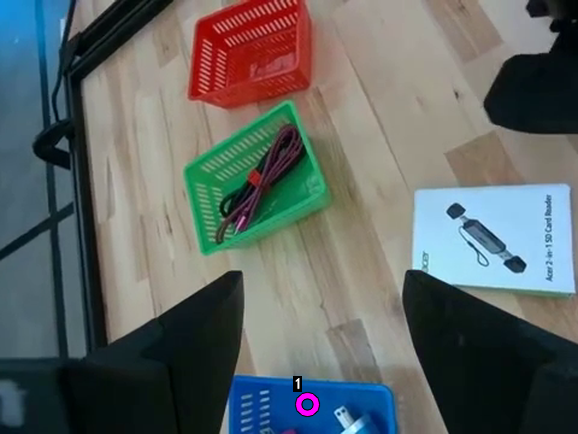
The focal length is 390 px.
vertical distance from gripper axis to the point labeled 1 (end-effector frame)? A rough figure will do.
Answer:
Down: 24 cm.
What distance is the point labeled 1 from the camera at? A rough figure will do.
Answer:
About 37 cm.
